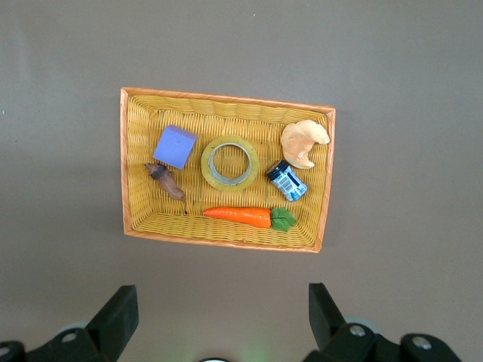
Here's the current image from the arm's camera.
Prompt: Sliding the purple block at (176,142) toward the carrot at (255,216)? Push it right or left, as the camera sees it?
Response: right

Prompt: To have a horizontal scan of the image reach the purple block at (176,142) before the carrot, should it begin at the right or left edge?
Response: left

